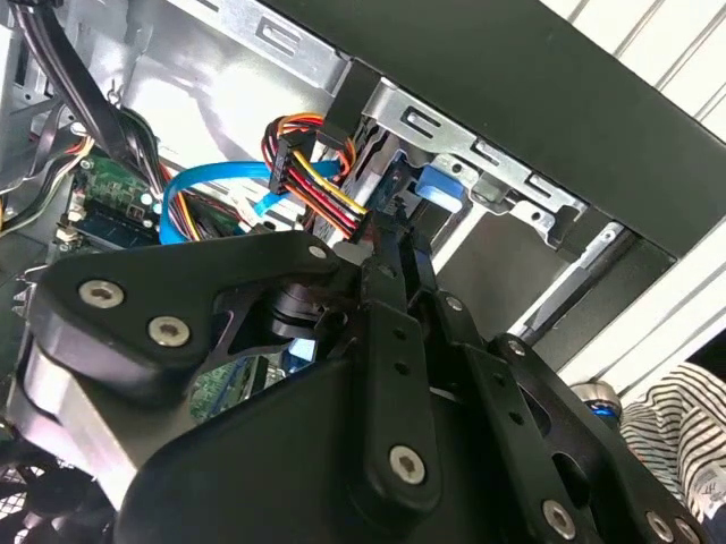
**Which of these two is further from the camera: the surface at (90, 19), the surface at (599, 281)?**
Between the surface at (90, 19) and the surface at (599, 281), the greater distance from the camera belongs to the surface at (90, 19).

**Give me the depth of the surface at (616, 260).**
The depth at the surface at (616, 260) is 15.7 cm.

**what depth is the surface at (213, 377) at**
The distance between the lens and the surface at (213, 377) is 40.2 cm.

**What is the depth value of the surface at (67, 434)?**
In camera coordinates, the surface at (67, 434) has a depth of 7.3 cm.

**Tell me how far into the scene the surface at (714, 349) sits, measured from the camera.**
The depth at the surface at (714, 349) is 65.6 cm.

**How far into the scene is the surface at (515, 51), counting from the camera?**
Measured from the camera, the surface at (515, 51) is 12.0 cm away.

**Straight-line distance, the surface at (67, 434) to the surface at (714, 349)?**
Measured in 3D, the distance from the surface at (67, 434) to the surface at (714, 349) is 82.0 cm.

